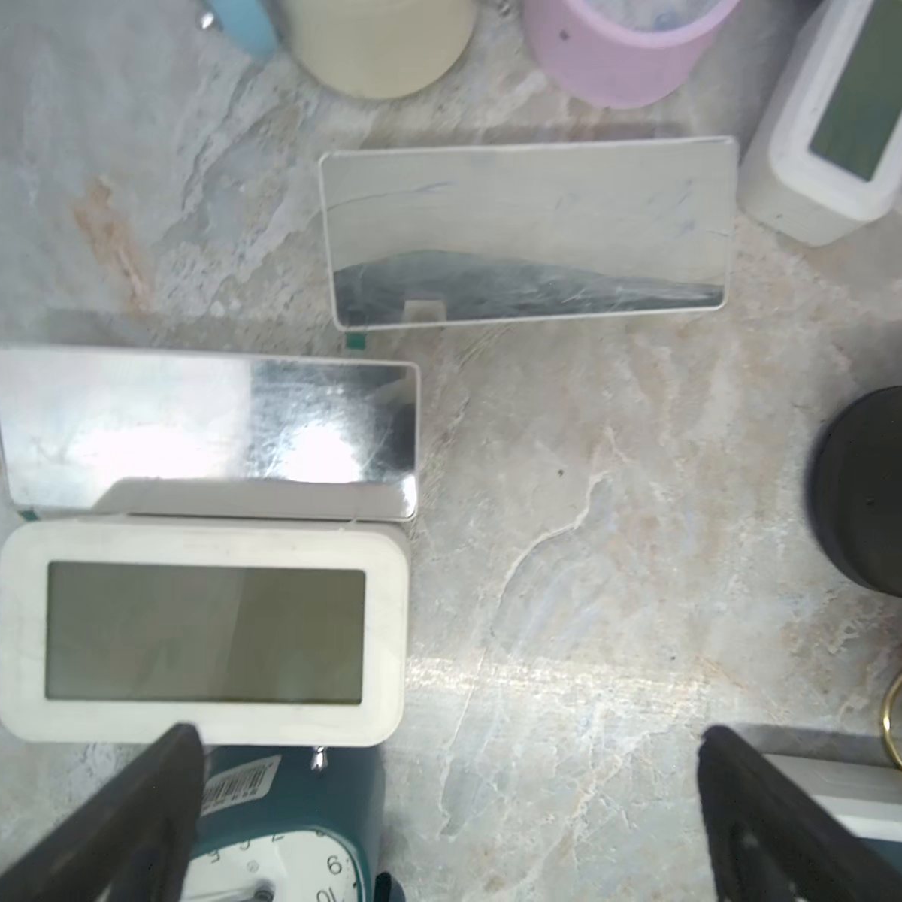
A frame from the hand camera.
Up or down in my own frame, to aim at the dark teal alarm clock near <288, 831>? Answer in a sentence.
For the fingers to point right at the dark teal alarm clock near <288, 831>, the wrist-cam view says move down.
how far left or right do the fingers have to go to be in line with the dark teal alarm clock near <288, 831>
Give it in meters. No need to be exact. Answer in a sentence.
With respect to the gripper tips, the lateral displacement of the dark teal alarm clock near <288, 831> is 0.06 m to the left.
Robot, how far forward along the gripper's axis is the dark teal alarm clock near <288, 831> from your fingertips, in meters? No need to be exact. Answer in a sentence.
The approach-axis offset between the TCP and the dark teal alarm clock near <288, 831> is 0.04 m.
